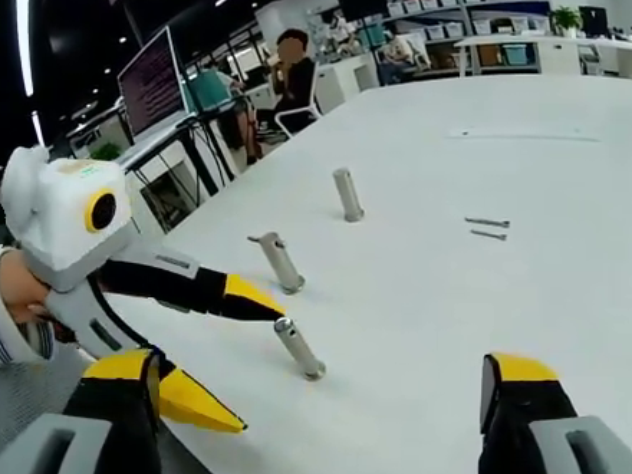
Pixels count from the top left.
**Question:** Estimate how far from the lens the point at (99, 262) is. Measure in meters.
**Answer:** 0.15 m or so.

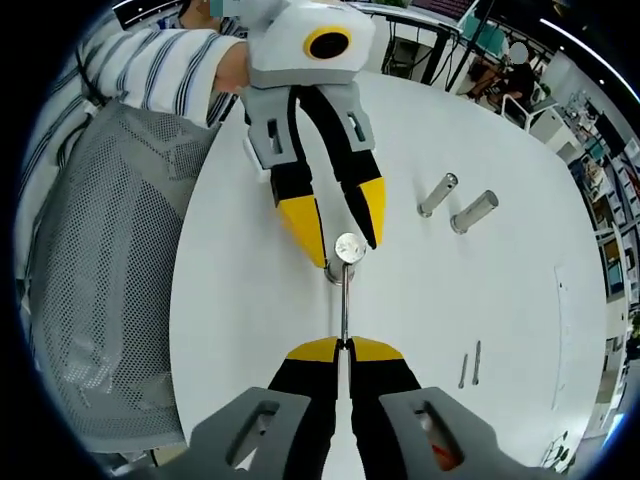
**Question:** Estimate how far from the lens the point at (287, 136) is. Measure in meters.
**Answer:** 0.11 m or so.

